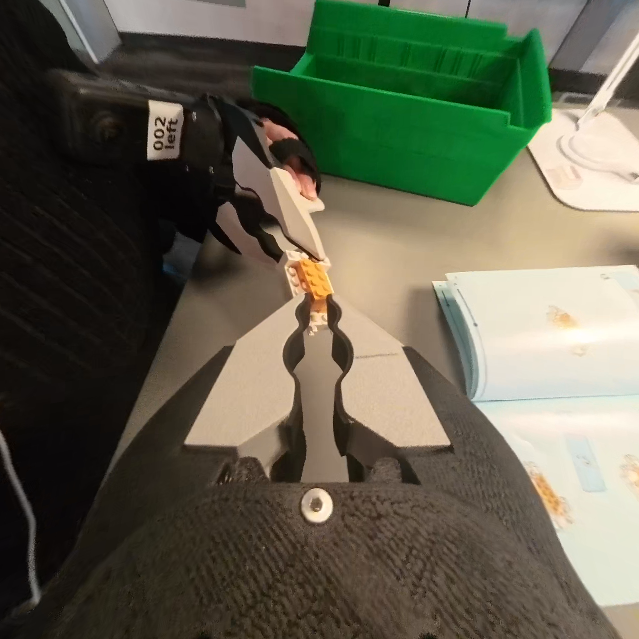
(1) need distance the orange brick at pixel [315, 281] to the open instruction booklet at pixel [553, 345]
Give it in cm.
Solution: About 19.5 cm, straight-line.
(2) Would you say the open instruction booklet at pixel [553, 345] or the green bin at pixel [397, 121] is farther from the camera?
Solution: Probably the green bin.
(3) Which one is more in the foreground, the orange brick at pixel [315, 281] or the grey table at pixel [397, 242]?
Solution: The orange brick is closer to the camera.
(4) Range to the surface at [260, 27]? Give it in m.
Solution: The camera is 2.019 m from the surface at [260, 27].
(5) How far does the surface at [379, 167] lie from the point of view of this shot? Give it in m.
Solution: Around 0.317 m.
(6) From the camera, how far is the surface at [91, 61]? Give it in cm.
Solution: Maybe 197.0 cm.
